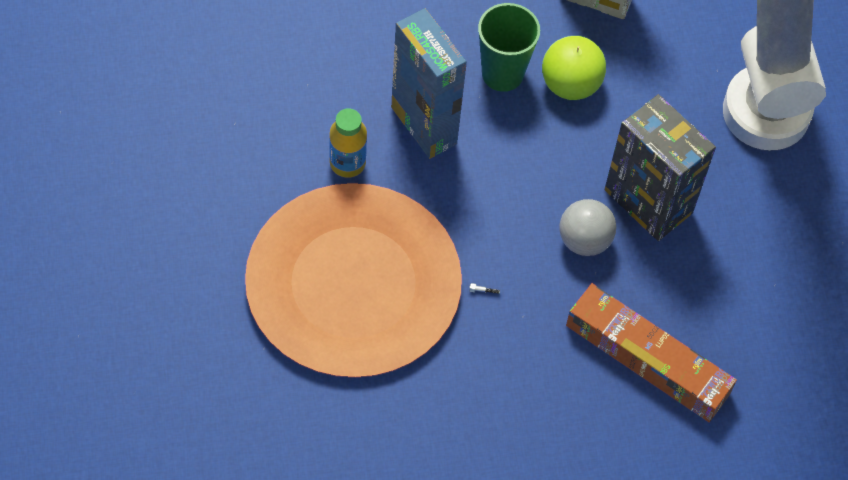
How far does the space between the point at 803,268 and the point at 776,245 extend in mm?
42

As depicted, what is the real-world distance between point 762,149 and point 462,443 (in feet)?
1.768

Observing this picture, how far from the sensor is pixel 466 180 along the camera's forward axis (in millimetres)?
2337

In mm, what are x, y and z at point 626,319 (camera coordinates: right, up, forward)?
(232, -91, 2215)

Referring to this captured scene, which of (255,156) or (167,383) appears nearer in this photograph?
(167,383)

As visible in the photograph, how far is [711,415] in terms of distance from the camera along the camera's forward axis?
2.185m

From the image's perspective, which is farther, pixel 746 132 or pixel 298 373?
pixel 746 132

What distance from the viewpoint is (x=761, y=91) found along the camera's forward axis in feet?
7.463

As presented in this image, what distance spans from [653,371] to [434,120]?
388 millimetres

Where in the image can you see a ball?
[587, 227]

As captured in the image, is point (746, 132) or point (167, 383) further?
point (746, 132)

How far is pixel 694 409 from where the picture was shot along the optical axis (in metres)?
2.201

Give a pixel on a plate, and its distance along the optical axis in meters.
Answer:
[353,280], 2.263 meters

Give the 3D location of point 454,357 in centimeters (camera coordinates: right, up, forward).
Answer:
(3.5, -13.5, 222.7)

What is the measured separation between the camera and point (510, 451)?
2176 mm

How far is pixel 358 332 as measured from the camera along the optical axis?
223.2 centimetres

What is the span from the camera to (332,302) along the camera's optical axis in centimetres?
224.9

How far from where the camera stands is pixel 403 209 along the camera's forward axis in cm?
230.0

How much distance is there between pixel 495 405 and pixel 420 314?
13.9 centimetres
